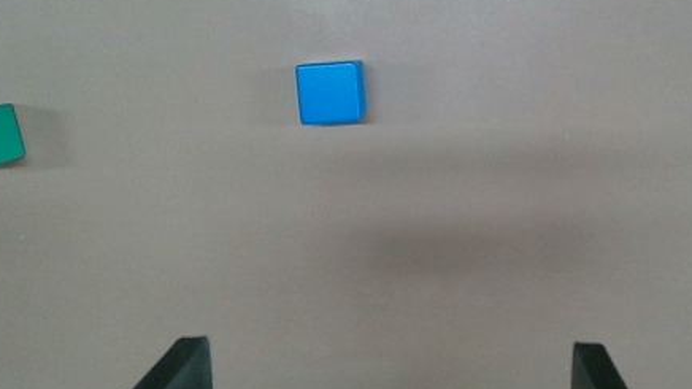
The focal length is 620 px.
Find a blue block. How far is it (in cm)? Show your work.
Location: (332, 88)
Endpoints: (299, 95), (364, 90)
Size in pixels = sqrt((364 - 299)^2 + (95 - 90)^2) = 65 px
True size: about 5.4 cm
Depth = focal length * true size / size in pixels = 620 * 5.4 / 65 = 51.5 cm
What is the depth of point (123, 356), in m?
0.593
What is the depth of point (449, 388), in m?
0.597
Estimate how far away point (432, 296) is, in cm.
58.3
